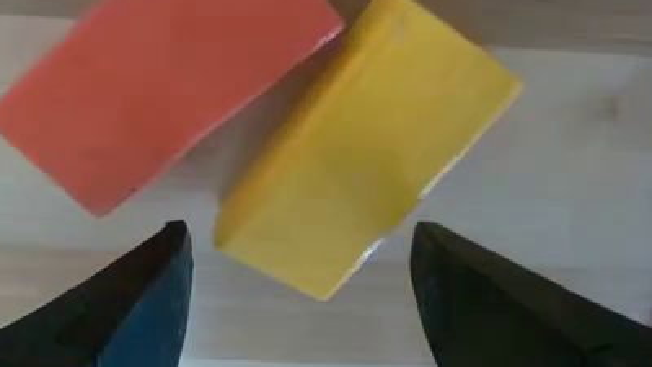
Input: Is the yellow block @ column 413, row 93 right of the gripper or left of it?
Output: right
Input: What's the image-vertical offset of the yellow block from the gripper's line in the wrist camera? Report lengths in mm.
Output: up: 33 millimeters
